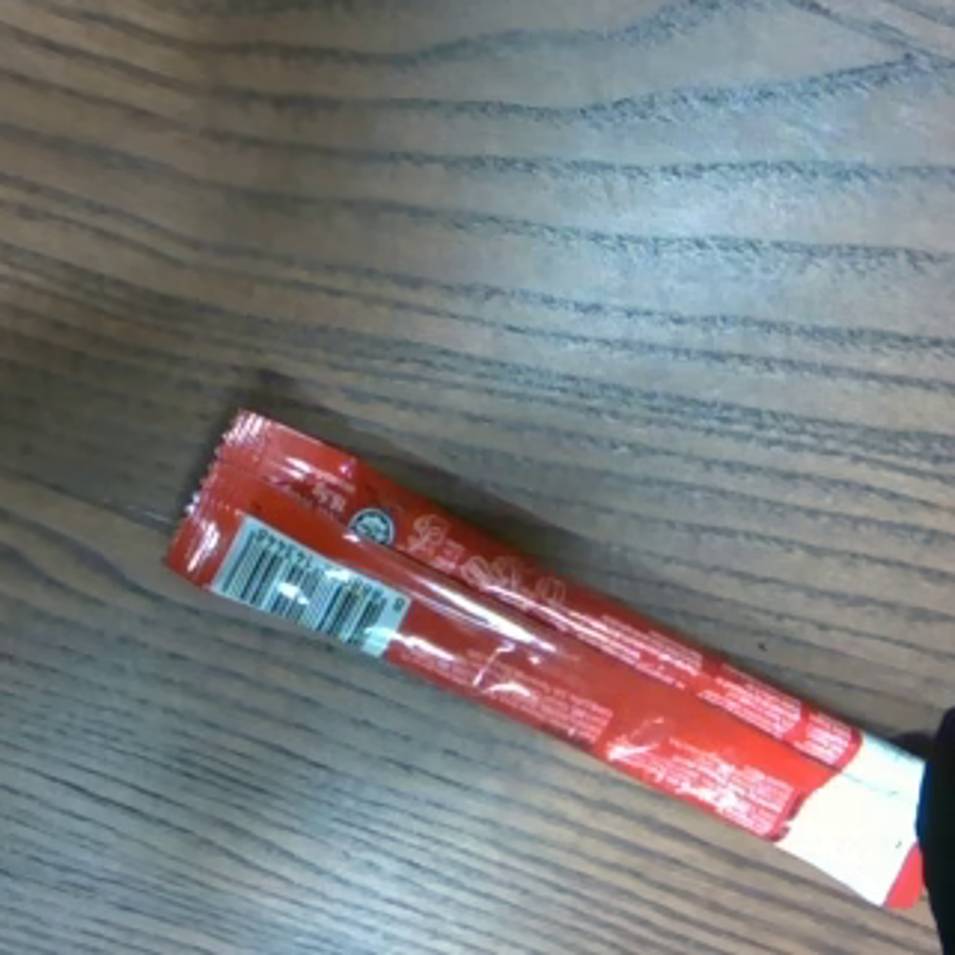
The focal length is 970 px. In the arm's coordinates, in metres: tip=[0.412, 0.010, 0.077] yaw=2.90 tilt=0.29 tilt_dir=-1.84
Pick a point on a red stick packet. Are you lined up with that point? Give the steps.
Red stick packet: at (260, 548)
Where the gripper would land: (384, 547)
Gap right in the image ≈ -0.022 m
Gap up in the image ≈ 0.000 m
Image right, in the arm's axes = (cos(yaw), sin(yaw)) = (cos(2.90), sin(2.90)) = (-0.971, 0.239)
Image up, in the arm's axes = (-sin(yaw), cos(yaw)) = (-0.239, -0.971)
Move = gap right × image right + gap up × image up = -0.022 × (-0.971, 0.239) + 0.000 × (-0.239, -0.971) = (0.021, -0.005) m
New position = tip + move = (0.412, 0.010) + (0.021, -0.005) = (0.433, 0.005) m
Length of the move = √(0.021² + (-0.005)²) = 0.022 m
Lined up (within 0.02 m)? 0.022 ≥ 0.02, so no
